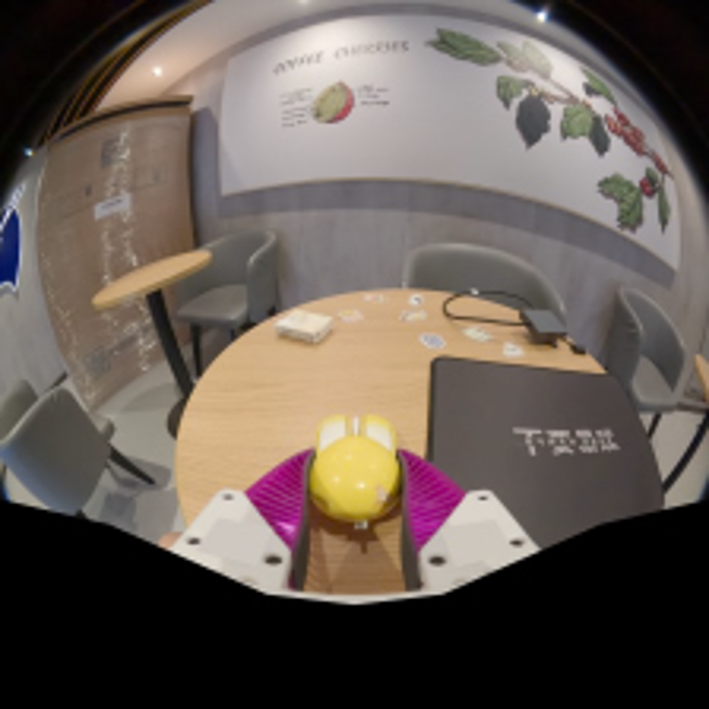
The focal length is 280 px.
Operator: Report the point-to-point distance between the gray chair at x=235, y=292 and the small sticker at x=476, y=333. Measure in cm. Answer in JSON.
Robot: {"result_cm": 154.5}
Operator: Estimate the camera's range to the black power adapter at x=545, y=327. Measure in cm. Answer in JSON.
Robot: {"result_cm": 33.2}
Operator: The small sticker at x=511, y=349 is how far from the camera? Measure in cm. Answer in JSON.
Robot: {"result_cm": 33.8}
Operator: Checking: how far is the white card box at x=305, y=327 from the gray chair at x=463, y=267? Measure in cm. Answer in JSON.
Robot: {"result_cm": 90.2}
